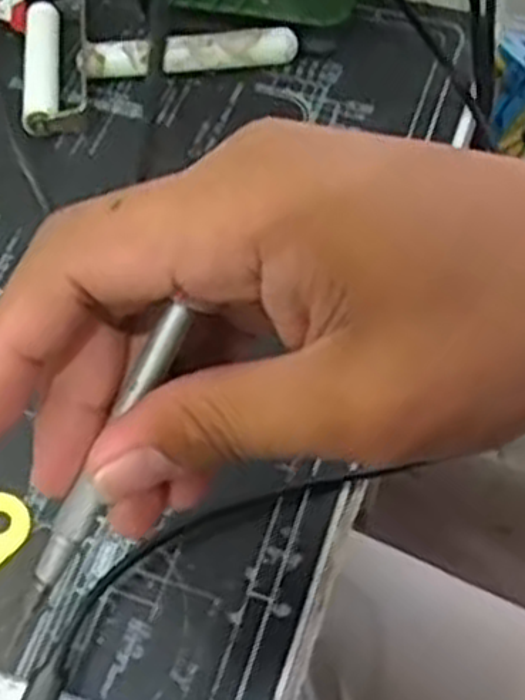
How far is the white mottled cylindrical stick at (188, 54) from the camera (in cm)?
45.9
